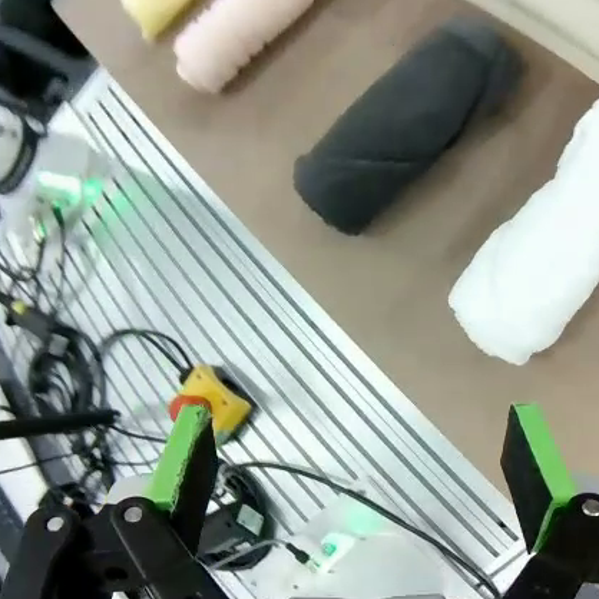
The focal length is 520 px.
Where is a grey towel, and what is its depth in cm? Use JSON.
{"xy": [459, 75], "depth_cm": 37.3}
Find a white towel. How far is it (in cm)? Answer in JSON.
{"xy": [540, 264], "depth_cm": 33.5}
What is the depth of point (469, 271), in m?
0.365
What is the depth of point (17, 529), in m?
0.743
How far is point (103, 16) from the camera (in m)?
0.628
